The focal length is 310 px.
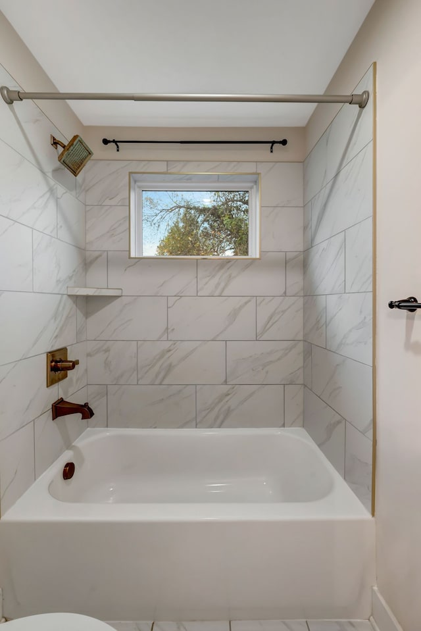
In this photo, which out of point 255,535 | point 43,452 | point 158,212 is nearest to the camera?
point 255,535

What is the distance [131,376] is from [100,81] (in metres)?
1.68

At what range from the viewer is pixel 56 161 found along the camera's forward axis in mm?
1659

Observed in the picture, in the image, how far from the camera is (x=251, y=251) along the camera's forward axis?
2166mm

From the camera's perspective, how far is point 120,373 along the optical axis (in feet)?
6.80

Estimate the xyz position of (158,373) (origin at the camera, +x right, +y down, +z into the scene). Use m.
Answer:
(-0.35, 0.38, 2.07)

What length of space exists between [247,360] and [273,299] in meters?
0.44

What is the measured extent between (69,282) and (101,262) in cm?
30

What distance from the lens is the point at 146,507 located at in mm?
1300

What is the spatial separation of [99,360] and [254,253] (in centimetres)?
126

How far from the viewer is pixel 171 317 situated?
81.0 inches

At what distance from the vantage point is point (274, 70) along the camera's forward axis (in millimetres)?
1545

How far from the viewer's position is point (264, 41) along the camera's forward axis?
53.9 inches

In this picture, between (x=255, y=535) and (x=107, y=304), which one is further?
(x=107, y=304)

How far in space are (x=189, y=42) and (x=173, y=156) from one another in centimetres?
68

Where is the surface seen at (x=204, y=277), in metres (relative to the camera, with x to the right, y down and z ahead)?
(-0.04, -0.25, 2.05)

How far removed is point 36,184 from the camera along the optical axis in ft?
4.81

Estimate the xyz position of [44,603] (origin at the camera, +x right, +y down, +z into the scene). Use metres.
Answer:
(-0.66, 1.15, 1.25)

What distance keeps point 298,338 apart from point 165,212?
4.12ft

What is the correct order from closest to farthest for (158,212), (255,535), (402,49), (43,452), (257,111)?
(402,49), (255,535), (43,452), (257,111), (158,212)

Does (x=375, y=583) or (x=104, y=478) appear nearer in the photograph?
(x=375, y=583)

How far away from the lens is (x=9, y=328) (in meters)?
1.28

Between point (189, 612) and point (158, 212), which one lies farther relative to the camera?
point (158, 212)
